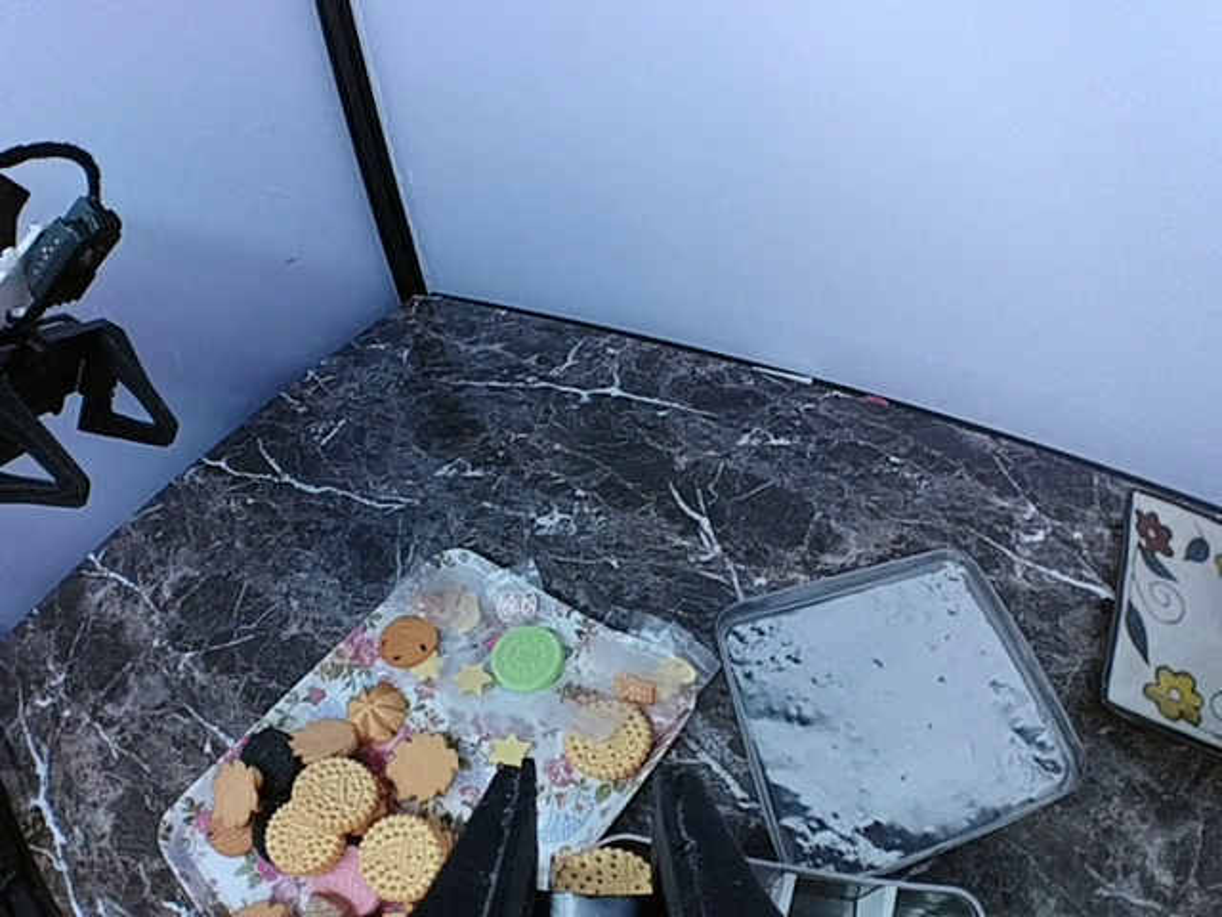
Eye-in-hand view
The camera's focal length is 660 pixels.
The true width of the green round cookie at <527, 658> is 1.7 inches.
Ranking the green round cookie at <527, 658> and the small orange-brown cookie at <422, 768> by depth, the farther comes out as the green round cookie.
The brown flower cookie at <235, 791> sits 12.1 inches from the camera.
